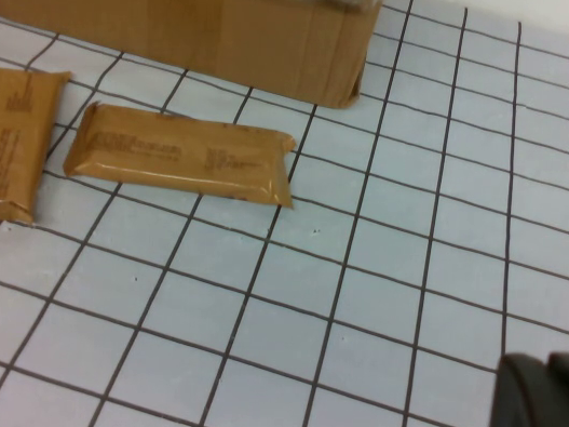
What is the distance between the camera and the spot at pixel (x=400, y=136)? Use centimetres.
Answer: Looks like 46 centimetres.
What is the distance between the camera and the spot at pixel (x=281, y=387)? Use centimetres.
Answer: Looks like 33 centimetres.
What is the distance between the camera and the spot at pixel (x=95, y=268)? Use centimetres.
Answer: Looks like 36 centimetres.
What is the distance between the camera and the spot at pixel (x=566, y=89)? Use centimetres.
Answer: Looks like 53 centimetres.
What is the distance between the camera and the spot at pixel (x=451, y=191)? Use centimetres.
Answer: Looks like 44 centimetres.
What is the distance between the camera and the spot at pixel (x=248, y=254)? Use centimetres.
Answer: Looks like 38 centimetres.
